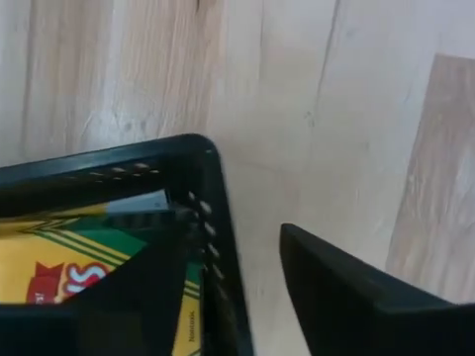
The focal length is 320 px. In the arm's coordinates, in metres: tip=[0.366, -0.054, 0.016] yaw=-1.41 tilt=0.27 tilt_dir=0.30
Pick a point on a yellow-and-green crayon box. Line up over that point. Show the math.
Yellow-and-green crayon box: pixel (17, 272)
Where the gripper would land: (233, 221)
Error right in the image ≈ -0.069 m
Error up in the image ≈ -0.008 m
Image right, in the arm's axes = (cos(yaw), sin(yaw)) = (cos(-1.41), sin(-1.41)) = (0.160, -0.987)
Image up, in the arm's axes = (-sin(yaw), cos(yaw)) = (0.987, 0.160)
Move = error right × image right + error up × image up = -0.069 × (0.160, -0.987) + (-0.008) × (0.987, 0.160) = (-0.019, 0.067) m
New position = tip + move = (0.366, -0.054) + (-0.019, 0.067) = (0.347, 0.013) m
Distance to move = √((-0.019)² + 0.067²) = 0.070 m
Already lined up (within 0.02 m)? 0.070 ≥ 0.02, so no
